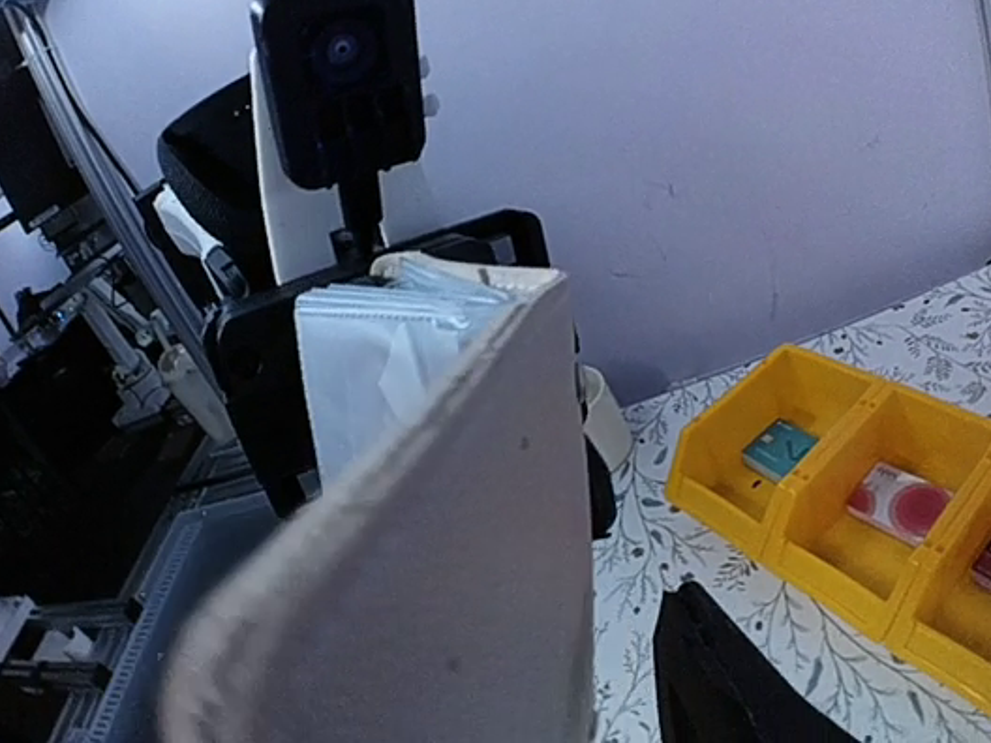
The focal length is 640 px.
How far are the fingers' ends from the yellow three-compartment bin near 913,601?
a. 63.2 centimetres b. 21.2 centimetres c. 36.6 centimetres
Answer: c. 36.6 centimetres
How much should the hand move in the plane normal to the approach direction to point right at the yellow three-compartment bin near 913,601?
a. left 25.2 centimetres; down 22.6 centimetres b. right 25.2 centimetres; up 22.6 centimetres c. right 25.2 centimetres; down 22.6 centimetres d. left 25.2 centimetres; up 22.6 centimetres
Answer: c. right 25.2 centimetres; down 22.6 centimetres
